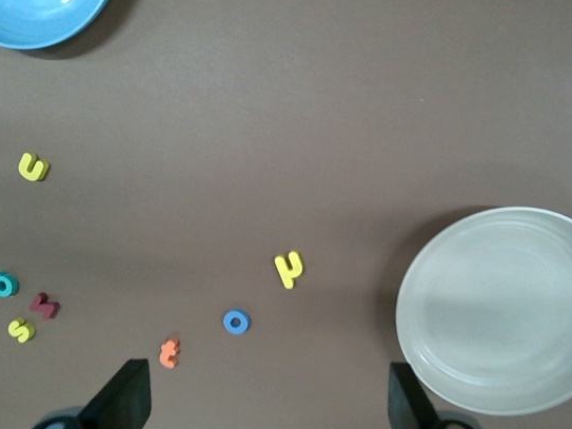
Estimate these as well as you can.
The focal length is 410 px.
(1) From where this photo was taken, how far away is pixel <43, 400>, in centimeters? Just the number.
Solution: 47.3
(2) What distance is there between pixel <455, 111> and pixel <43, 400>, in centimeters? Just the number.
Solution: 54.1
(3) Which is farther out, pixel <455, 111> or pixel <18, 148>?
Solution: pixel <18, 148>
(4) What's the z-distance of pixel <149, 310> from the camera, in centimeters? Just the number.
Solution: 43.3
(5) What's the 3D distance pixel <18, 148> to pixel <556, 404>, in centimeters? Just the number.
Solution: 57.8
